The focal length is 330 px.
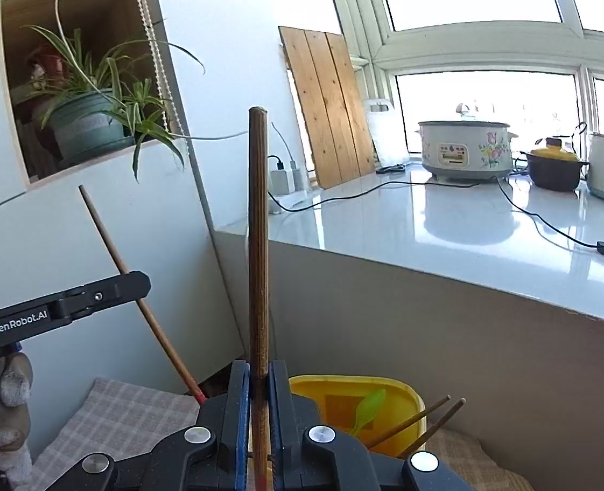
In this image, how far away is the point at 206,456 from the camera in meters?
0.063

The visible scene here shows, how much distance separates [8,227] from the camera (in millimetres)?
362

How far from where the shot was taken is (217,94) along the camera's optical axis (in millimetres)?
605

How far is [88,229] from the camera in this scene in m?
0.469

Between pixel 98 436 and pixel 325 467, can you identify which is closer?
pixel 325 467

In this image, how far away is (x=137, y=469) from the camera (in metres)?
0.057

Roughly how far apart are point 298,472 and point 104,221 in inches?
21.58

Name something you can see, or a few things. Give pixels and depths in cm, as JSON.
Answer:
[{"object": "potted plant", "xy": [88, 120], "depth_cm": 44.6}, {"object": "white counter", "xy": [480, 234], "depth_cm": 43.8}, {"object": "rice cooker", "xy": [462, 147], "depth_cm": 69.0}, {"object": "green spoon", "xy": [367, 409], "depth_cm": 26.7}, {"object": "yellow utensil bin", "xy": [394, 401], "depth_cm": 27.0}]

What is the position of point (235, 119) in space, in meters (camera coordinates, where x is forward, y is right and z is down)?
(0.645, -0.130, -0.262)

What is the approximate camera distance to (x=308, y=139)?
790 mm

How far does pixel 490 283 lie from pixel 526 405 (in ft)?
0.516

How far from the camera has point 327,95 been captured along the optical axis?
81.7cm

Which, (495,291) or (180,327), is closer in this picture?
(495,291)

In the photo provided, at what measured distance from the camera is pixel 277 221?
2.064 ft

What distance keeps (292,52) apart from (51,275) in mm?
713

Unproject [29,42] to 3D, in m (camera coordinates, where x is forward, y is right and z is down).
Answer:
(0.437, -0.561, -0.479)

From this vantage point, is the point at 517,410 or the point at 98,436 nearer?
the point at 517,410

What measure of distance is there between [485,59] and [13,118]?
1.121 metres
